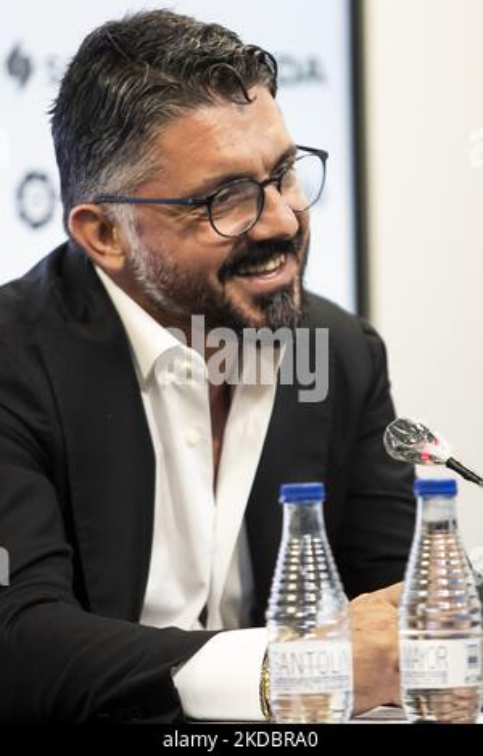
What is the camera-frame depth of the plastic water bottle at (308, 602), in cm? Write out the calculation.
Edges: (302, 483), (312, 723)
Physical size across the view ≈ 20.0 cm
Apparent size = √((312 − 302)² + (723 − 483)²) = 240 px
Focal length ≈ 3550 px
Distance from the camera = focal length × physical size / apparent size = 3550 × 20.0 / 240 = 295.8 cm
